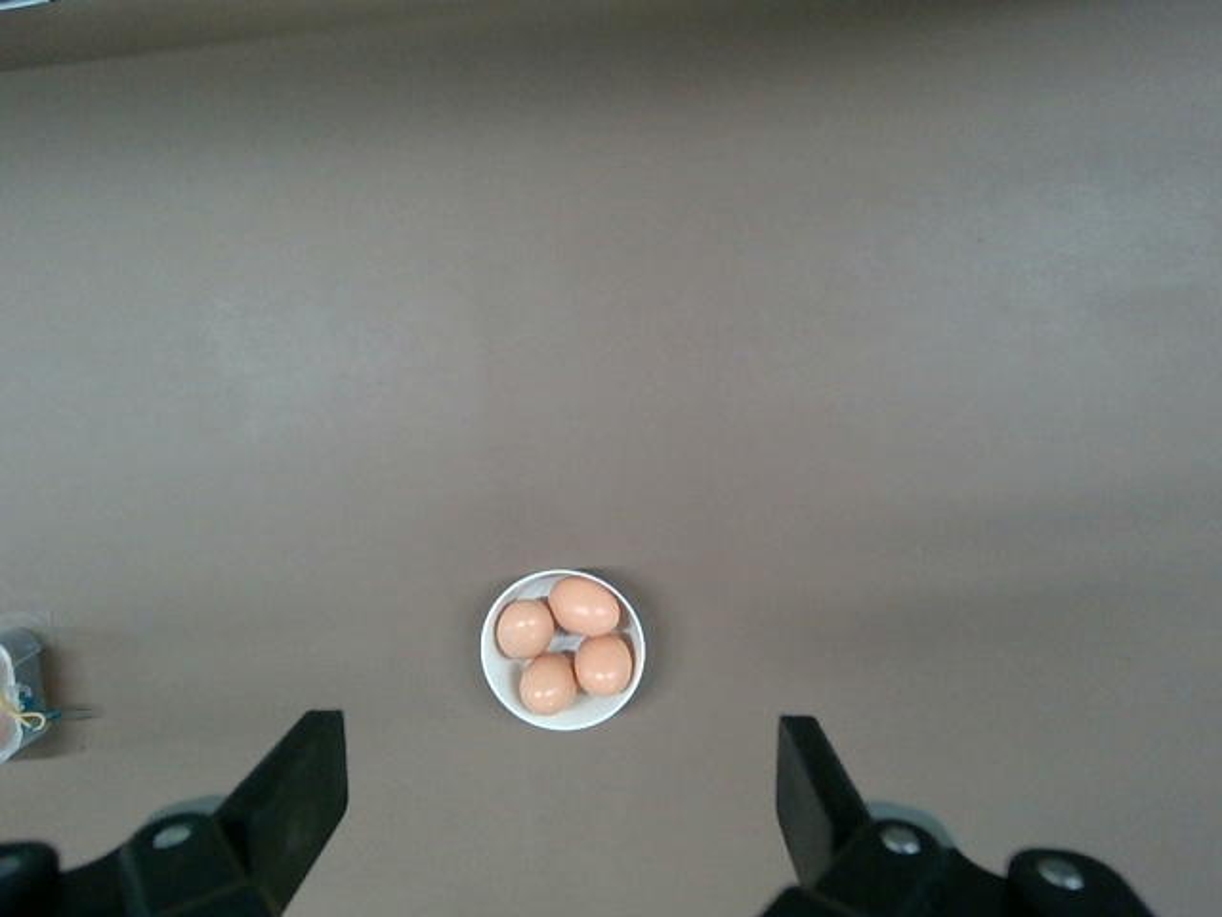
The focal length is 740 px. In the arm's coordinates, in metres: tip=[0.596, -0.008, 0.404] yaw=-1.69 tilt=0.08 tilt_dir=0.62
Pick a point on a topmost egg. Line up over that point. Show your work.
Topmost egg: at (583, 602)
Spot straight below the gripper: (625, 510)
Gap right in the picture ≈ -0.028 m
Gap up in the picture ≈ -0.060 m
Picture right, in the arm's axes = (cos(yaw), sin(yaw)) = (cos(-1.69), sin(-1.69)) = (-0.119, -0.993)
Picture up, in the arm's axes = (-sin(yaw), cos(yaw)) = (0.993, -0.119)
Move = gap right · picture right + gap up · picture up = -0.028 · (-0.119, -0.993) + (-0.060) · (0.993, -0.119) = (-0.056, 0.035) m
New position = tip + move = (0.596, -0.008) + (-0.056, 0.035) = (0.540, 0.027) m
Distance to move = √((-0.056)² + 0.035²) = 0.066 m
Lined up before moving (within 0.02 m)? 0.066 ≥ 0.02, so no
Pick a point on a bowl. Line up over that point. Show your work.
Bowl: at (503, 669)
Spot straight below the gripper: (625, 510)
Gap right in the picture ≈ -0.089 m
Gap up in the picture ≈ -0.113 m
Picture right, in the arm's axes = (cos(yaw), sin(yaw)) = (cos(-1.69), sin(-1.69)) = (-0.119, -0.993)
Picture up, in the arm's axes = (-sin(yaw), cos(yaw)) = (0.993, -0.119)
Move = gap right · picture right + gap up · picture up = -0.089 · (-0.119, -0.993) + (-0.113) · (0.993, -0.119) = (-0.102, 0.102) m
New position = tip + move = (0.596, -0.008) + (-0.102, 0.102) = (0.494, 0.094) m
Distance to move = √((-0.102)² + 0.102²) = 0.144 m
Lined up before moving (within 0.02 m)? 0.144 ≥ 0.02, so no
